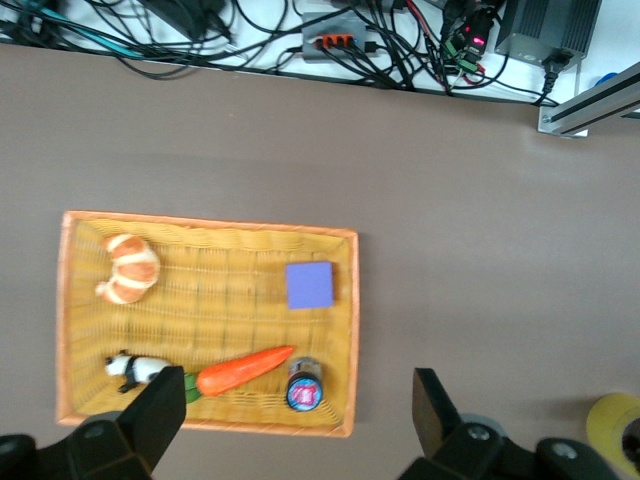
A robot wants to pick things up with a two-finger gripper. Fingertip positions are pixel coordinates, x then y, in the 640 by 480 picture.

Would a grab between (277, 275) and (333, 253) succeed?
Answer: Yes

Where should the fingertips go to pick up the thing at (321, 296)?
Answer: [[279, 285], [337, 282]]

